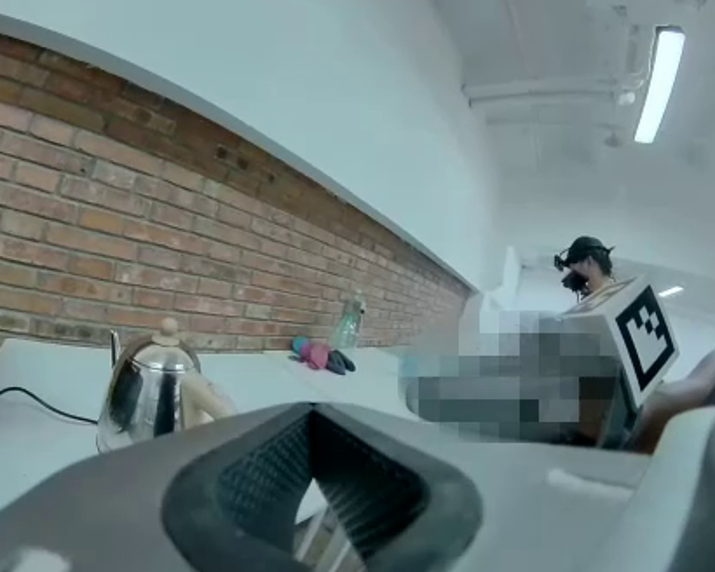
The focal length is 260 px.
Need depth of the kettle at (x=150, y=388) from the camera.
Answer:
I'd estimate 9.7 inches.
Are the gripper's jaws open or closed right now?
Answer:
The dark jaws look closed, with their tips meeting.
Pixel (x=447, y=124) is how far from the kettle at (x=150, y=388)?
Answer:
81.1 inches or so.
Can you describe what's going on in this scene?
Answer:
A gripper looks out over a white surface beside a brick wall, with a shiny metal kettle on the left and a clear bottle and some colourful items further back. On the right there is a person in a dark cap and a white box-like object with a black-and-white square marker, next to a pixelated area.
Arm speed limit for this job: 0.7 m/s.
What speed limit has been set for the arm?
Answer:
0.7 m/s
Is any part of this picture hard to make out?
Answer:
Yes, an area right of centre is hidden by blocky pixelation.
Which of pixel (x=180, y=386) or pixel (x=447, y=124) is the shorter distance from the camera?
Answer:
That would be pixel (x=180, y=386).
